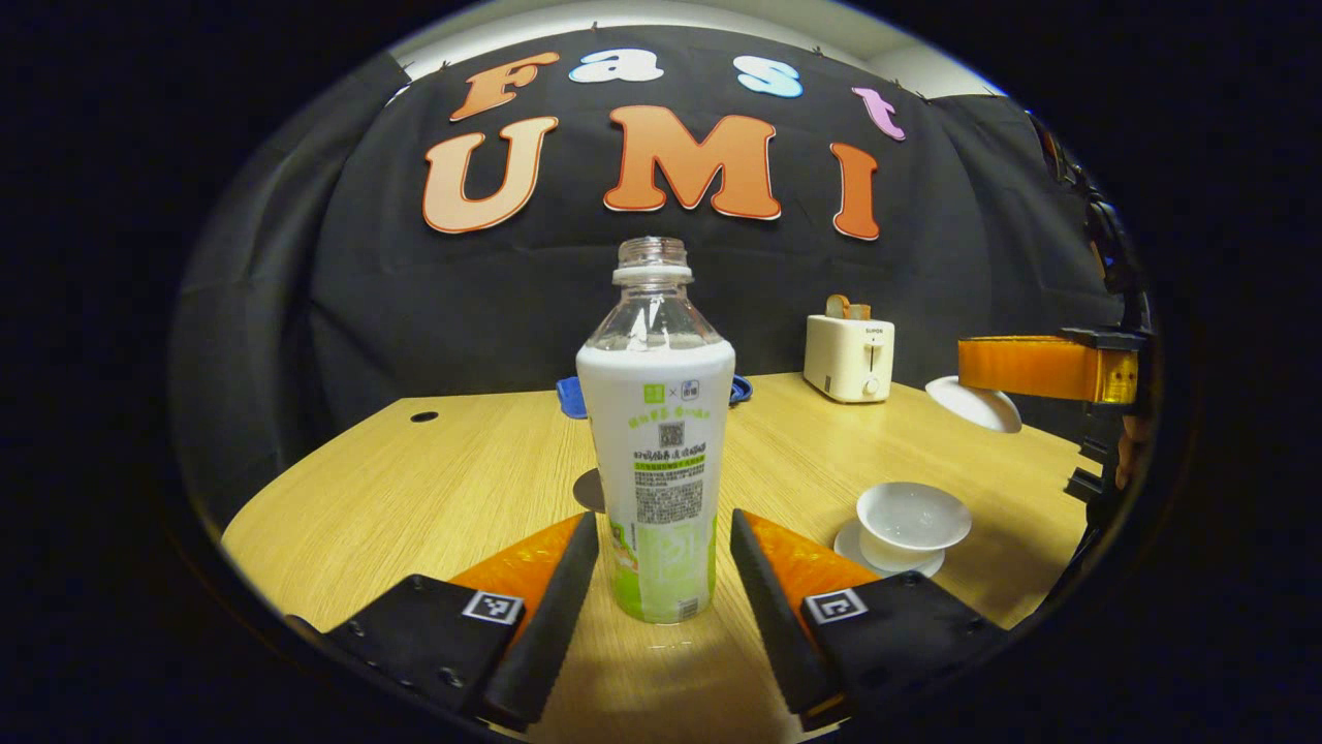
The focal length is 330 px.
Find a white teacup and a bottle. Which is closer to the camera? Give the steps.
White teacup: at (915, 518), depth ≈ 15.2 cm
Bottle: at (654, 360), depth ≈ 9.5 cm
Comparison: 9.5 < 15.2
Closer: bottle
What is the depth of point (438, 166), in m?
0.43
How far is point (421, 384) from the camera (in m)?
0.57
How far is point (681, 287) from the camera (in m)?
0.11
